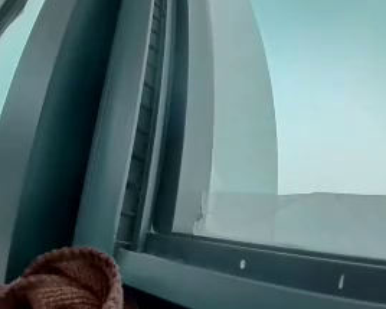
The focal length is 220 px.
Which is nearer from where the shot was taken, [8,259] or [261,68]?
[8,259]

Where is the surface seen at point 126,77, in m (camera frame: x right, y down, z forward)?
(-0.034, -0.044, 0.120)

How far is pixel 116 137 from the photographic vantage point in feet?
0.344

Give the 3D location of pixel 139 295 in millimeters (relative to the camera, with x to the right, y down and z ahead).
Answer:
(-21, 67, 90)

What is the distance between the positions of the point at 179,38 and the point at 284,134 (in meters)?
0.099

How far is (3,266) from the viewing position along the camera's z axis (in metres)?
0.067

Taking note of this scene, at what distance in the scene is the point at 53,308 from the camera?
52mm

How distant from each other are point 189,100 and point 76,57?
74 millimetres

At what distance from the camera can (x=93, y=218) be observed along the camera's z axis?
9.3 cm

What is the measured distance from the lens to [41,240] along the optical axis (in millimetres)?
82

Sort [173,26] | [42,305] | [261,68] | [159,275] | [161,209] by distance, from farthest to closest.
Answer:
[261,68] > [173,26] > [161,209] > [159,275] > [42,305]

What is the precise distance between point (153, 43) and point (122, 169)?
0.089m

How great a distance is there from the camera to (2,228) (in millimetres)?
77

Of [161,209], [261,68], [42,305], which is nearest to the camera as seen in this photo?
[42,305]

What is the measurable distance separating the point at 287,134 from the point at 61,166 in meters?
0.152

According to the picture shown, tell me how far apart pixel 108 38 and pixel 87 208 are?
0.392 ft

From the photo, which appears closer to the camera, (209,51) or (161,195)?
(161,195)

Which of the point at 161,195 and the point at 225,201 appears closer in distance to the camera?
the point at 161,195

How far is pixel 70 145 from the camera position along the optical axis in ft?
0.349

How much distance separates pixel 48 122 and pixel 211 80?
0.473ft

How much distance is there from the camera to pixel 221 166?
176 mm

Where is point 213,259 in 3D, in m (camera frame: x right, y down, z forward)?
(0.012, 0.044, 0.093)

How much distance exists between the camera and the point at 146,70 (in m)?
0.128
